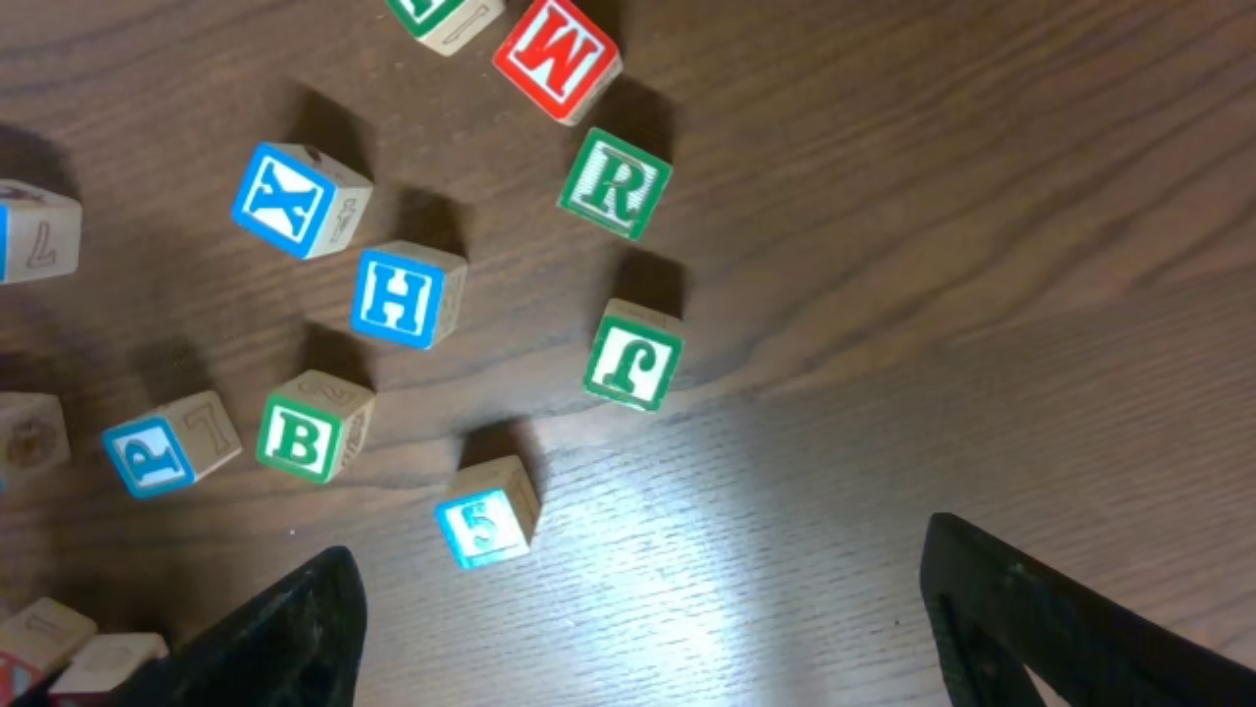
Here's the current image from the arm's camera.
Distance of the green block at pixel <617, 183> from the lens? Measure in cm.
21.1 centimetres
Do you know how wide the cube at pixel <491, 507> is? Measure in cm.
4.0 centimetres
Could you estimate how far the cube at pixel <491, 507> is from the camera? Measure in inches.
9.6 inches
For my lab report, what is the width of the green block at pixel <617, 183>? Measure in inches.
1.2 inches
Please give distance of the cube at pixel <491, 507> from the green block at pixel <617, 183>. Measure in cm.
13.0 centimetres
